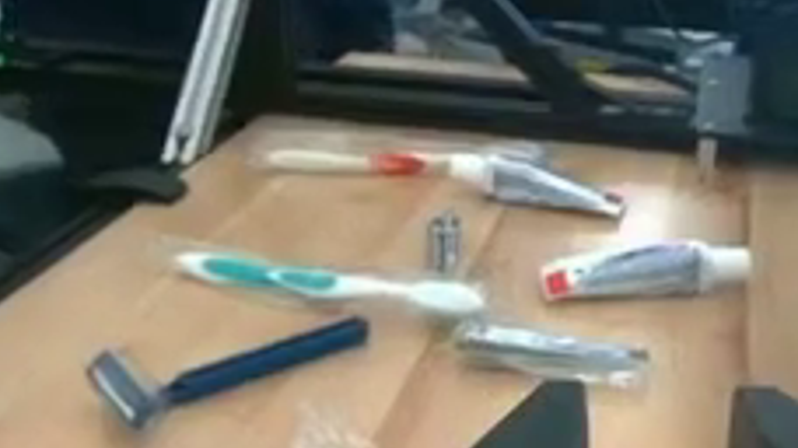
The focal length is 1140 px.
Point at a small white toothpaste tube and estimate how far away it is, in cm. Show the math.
Position in the image: (670, 271)
Edge pixels: (543, 274), (749, 266)
Apparent size = sqrt((749 - 543)**2 + (274 - 266)**2) = 206 px
Physical size ~ 10.1 cm
Depth = focal length * physical size / apparent size = 1140 * 10.1 / 206 = 55.9 cm
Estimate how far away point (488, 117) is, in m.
0.77
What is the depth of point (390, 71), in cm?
82.3
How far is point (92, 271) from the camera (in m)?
0.54
